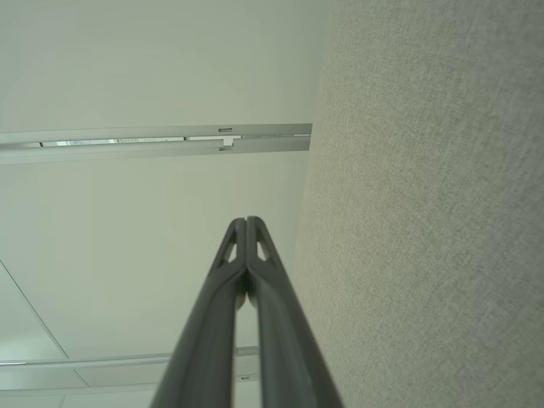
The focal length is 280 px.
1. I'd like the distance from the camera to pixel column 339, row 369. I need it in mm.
327 millimeters.
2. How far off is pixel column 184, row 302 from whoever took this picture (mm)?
Close to 909 millimeters.
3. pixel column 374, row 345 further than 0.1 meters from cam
Yes.
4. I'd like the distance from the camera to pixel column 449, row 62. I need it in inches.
Looks like 6.3 inches.
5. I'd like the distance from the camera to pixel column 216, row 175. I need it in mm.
687 millimeters.
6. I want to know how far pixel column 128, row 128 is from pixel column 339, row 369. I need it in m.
Estimated: 0.597 meters.
